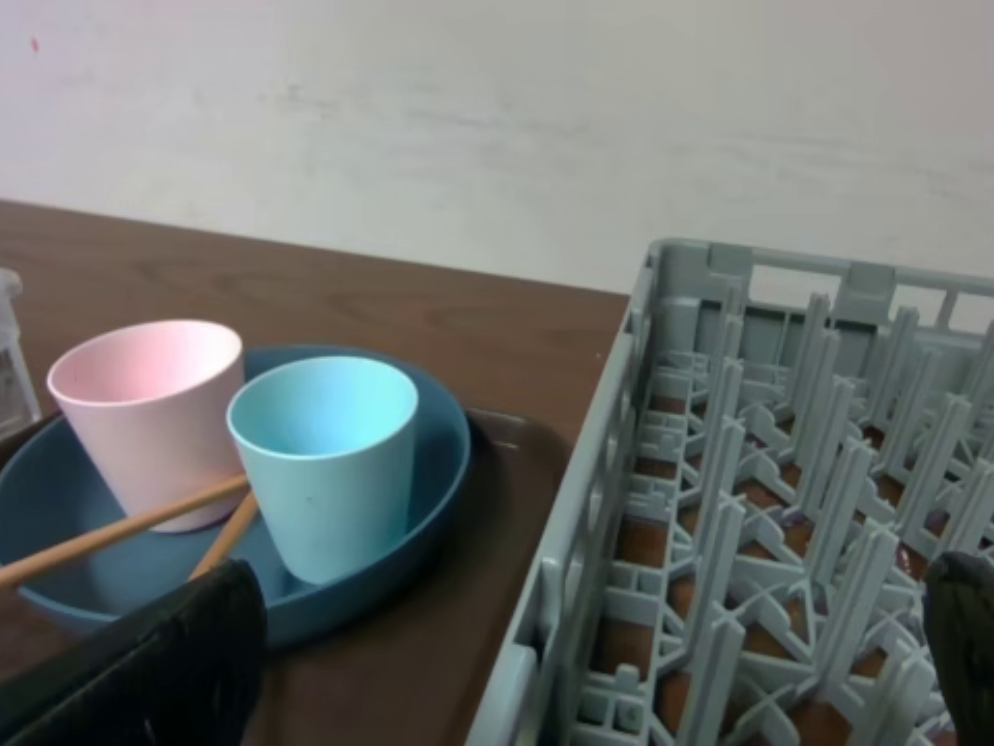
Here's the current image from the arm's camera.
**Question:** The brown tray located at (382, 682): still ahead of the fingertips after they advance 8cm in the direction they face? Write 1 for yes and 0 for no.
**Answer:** 1

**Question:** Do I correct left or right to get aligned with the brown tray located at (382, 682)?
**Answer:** Left.

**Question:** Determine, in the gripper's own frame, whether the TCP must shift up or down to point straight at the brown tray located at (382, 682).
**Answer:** Down.

